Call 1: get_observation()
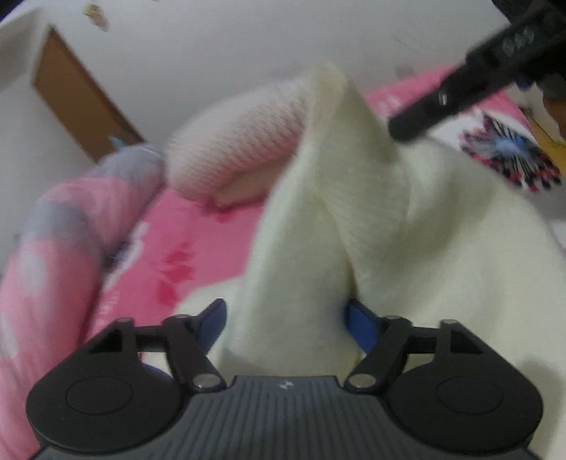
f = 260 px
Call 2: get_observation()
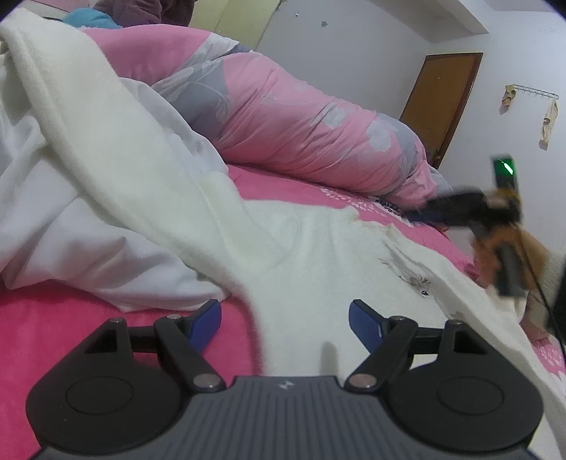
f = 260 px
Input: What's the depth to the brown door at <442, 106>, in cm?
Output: 176.4 cm.
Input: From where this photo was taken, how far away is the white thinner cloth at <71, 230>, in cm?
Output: 11.1 cm.
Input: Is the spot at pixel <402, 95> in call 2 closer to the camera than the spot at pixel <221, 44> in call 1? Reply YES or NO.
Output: NO.
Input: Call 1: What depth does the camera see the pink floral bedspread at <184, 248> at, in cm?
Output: 41.5 cm.
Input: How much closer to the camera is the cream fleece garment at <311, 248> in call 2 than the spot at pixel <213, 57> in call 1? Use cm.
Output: 75.6 cm.
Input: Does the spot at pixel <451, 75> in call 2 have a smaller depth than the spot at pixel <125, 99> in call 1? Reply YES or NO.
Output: NO.
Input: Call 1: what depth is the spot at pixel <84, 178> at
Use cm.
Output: 62.2 cm.
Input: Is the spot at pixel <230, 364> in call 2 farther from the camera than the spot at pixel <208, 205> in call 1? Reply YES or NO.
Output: NO.
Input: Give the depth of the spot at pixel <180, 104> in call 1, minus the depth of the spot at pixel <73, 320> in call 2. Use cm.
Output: 122.0 cm.
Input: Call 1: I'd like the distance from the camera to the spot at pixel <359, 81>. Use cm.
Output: 100.6 cm.
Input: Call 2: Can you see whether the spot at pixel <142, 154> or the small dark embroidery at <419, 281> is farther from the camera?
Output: The small dark embroidery at <419, 281>.
